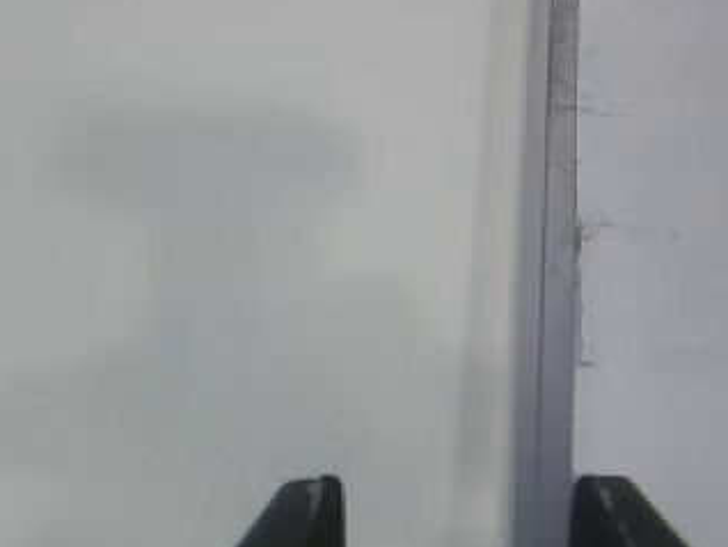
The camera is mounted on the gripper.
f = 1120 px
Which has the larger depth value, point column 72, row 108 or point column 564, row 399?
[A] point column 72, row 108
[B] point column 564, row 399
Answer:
A
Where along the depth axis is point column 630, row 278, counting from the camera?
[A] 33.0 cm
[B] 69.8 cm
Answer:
A
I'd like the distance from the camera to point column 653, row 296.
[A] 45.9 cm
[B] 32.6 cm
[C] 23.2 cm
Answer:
B
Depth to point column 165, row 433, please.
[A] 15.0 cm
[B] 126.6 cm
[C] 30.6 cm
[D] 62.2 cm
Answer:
C
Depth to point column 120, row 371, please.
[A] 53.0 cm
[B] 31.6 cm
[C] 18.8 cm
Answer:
B
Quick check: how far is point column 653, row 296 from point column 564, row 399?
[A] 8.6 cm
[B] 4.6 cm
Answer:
B
